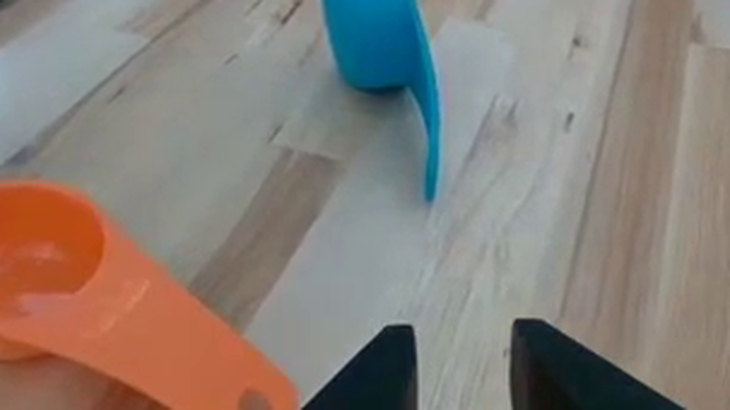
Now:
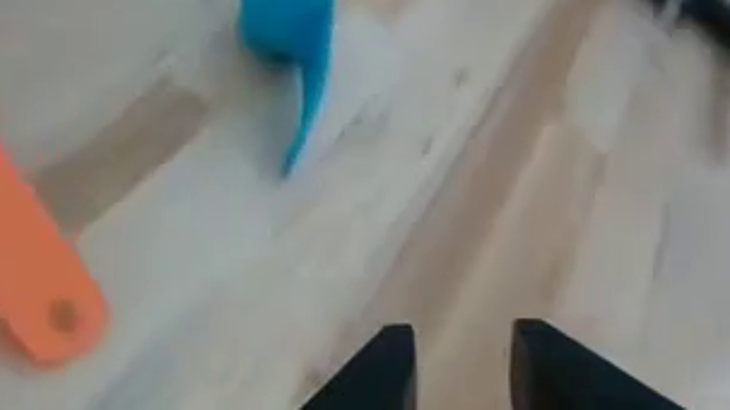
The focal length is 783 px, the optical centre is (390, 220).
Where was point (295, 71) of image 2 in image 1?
[407, 97]
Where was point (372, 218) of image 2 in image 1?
[534, 212]
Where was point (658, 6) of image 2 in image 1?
out of view
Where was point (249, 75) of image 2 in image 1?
[365, 117]
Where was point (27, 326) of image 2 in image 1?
out of view
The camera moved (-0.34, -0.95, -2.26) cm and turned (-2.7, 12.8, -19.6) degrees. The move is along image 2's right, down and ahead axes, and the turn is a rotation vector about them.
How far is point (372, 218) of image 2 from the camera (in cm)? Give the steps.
Match in image 1: (534, 212)
Lens distortion: small
With the camera's turn undone = (534, 212) rotated by (2.7, -12.8, 19.6) degrees = (361, 195)
Shift in y = 195 - 218 = -23 px
Pixels from centre = 195 - 220 = -25 px
Depth = (focal length * move down - pixels from centre * move ahead) / shift = (783 * (-0.95) - (-25) * (-2.26)) / (-23) = (-743.85 - 56.5) / (-23) = -800.35 / (-23) = 34.8 cm
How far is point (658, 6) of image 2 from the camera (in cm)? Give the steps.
Match in image 1: out of view, so can't triangulate
Estimated depth ≈ 70.6 cm
